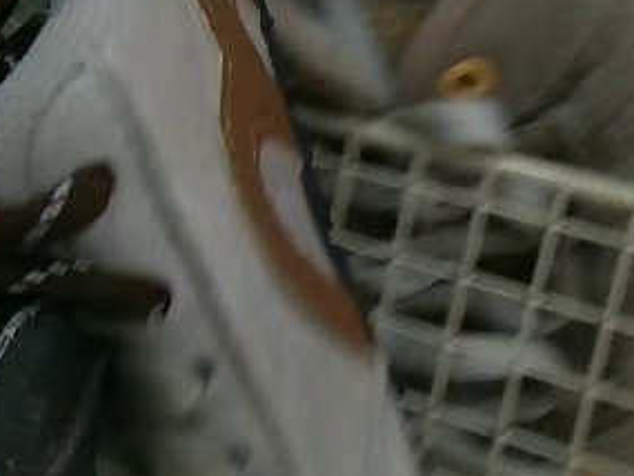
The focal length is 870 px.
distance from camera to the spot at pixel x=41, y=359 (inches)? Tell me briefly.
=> That's 3.0 in.
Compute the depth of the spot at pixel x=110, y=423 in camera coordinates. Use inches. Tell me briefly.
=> 3.6 in from the camera.
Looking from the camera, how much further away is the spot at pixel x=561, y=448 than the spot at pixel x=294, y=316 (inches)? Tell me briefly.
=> It's 3.3 in farther away.
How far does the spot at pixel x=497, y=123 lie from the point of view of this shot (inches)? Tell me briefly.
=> I'd say 6.2 in.
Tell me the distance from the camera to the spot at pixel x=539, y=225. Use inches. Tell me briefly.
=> Depth: 6.4 in.
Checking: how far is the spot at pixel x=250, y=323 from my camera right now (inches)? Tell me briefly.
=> 3.8 in.
